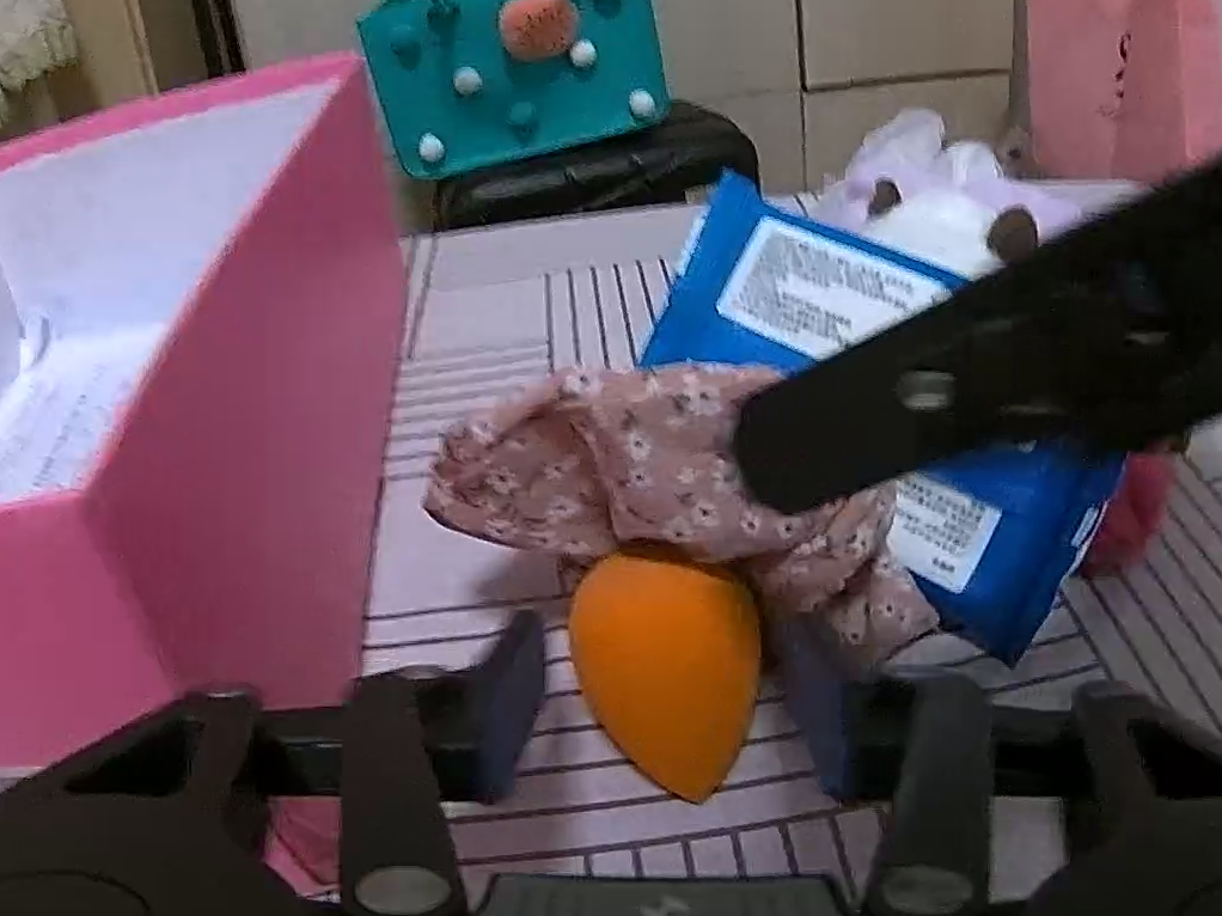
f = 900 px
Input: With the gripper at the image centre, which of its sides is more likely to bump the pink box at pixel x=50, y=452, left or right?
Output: left
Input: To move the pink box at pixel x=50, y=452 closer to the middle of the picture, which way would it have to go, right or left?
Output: right
